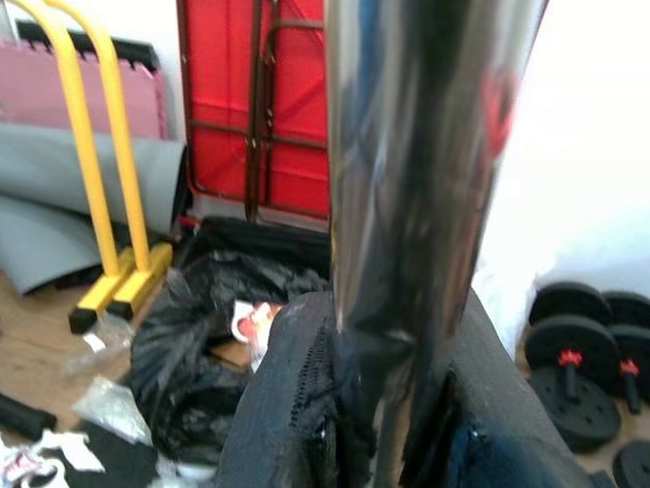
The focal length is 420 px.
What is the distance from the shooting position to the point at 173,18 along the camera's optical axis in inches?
45.76

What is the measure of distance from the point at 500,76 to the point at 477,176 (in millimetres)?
16

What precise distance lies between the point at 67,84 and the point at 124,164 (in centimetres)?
21.0

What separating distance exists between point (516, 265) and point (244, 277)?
2.321ft

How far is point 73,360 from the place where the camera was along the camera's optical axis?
974mm

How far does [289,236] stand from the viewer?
1011 mm

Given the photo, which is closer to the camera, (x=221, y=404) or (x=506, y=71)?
(x=506, y=71)

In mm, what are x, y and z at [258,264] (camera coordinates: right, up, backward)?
(-159, -48, -1007)

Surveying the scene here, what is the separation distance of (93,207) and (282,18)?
680 mm

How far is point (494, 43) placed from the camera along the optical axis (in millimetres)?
62

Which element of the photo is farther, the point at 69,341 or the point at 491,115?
the point at 69,341

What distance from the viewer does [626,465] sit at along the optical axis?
911 millimetres

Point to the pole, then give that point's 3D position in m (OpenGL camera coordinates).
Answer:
(421, 183), at (0.016, 0.010, -0.071)

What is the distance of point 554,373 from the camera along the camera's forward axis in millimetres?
1049

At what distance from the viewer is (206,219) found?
1.021 metres

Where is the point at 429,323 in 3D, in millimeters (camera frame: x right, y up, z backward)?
(21, -16, -85)

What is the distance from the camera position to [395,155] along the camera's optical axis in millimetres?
70

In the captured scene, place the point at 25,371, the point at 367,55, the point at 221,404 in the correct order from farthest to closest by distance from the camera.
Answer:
the point at 25,371 > the point at 221,404 > the point at 367,55
